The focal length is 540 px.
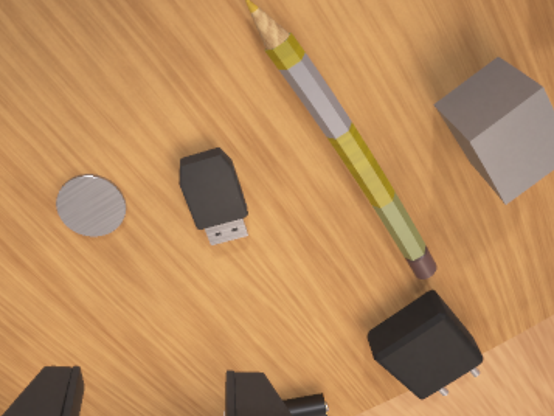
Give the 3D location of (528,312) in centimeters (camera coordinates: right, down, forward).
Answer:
(12.6, 4.9, 24.6)

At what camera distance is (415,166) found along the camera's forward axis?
195mm

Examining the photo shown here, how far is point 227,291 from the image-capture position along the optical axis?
0.21 m

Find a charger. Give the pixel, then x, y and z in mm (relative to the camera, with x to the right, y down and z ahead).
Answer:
(425, 346), at (65, 58, 221)

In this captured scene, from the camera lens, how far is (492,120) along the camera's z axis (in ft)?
0.51

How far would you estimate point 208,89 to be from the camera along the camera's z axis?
0.17 meters

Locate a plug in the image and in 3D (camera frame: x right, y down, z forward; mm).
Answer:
(213, 194), at (-21, -4, 181)

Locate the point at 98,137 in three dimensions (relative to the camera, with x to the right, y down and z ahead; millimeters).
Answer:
(-59, -24, 173)

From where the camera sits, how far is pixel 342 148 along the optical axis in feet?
0.58

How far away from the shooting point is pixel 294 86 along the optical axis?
166mm

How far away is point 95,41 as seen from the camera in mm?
156

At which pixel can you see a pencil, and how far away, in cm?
(343,138), 17.5 cm

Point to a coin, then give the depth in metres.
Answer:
(90,205), 0.184 metres

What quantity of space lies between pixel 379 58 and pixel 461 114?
32 millimetres

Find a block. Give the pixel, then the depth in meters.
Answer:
(505, 128), 0.156 meters

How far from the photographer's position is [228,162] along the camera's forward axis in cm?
17.7
